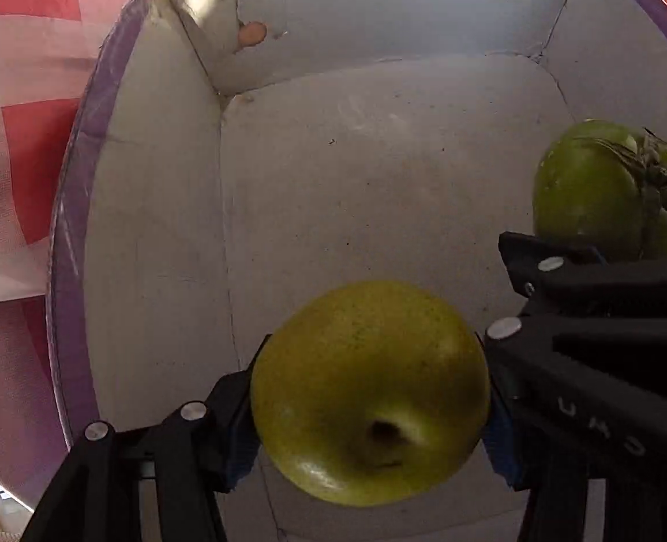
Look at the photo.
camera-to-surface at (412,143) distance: 19.6cm
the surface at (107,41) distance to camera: 9.4cm
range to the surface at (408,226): 18.6cm
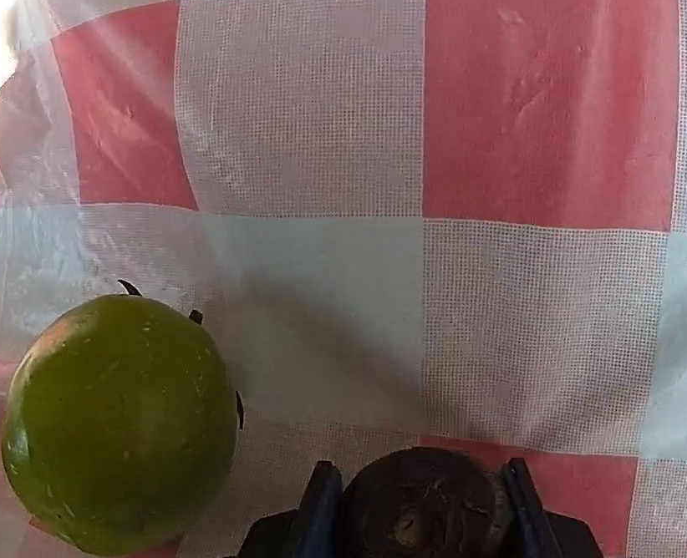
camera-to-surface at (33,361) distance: 9.6cm
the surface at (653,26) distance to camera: 8.2cm
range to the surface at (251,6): 10.8cm
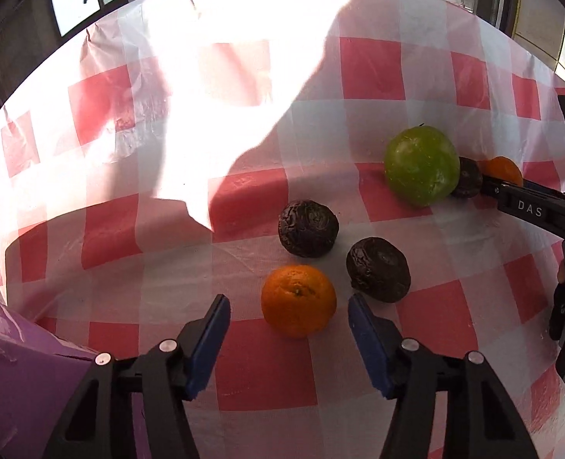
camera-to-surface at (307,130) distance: 17.3cm
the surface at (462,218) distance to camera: 15.7cm
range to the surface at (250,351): 12.1cm
